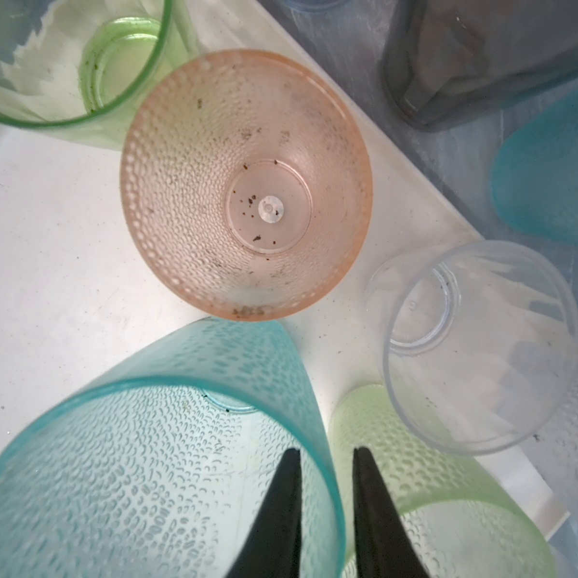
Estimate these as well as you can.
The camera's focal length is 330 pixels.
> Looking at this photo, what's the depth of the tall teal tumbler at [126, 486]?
4.3 inches.
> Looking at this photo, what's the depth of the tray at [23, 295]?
6.5 inches.
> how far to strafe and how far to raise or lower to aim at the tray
6.1 inches left, 0.2 inches up.
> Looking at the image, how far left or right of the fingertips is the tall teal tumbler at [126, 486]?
2.7 inches left.
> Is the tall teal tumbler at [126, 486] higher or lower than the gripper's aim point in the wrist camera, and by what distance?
0.8 inches down.
